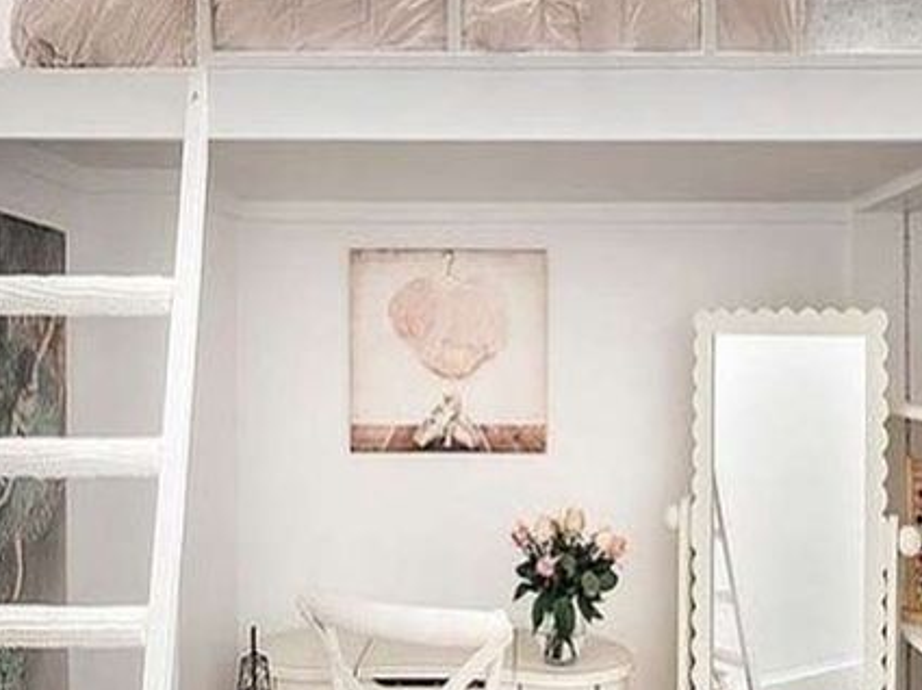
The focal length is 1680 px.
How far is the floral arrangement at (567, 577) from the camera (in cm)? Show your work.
Opposite edges: (567, 509), (567, 662)
True size ≈ 33.0 cm
Size in pixels = 662 − 509 = 153 px
Distance from the camera = focal length × true size ÷ size in pixels = 1680 × 33.0 ÷ 153 = 362.4 cm
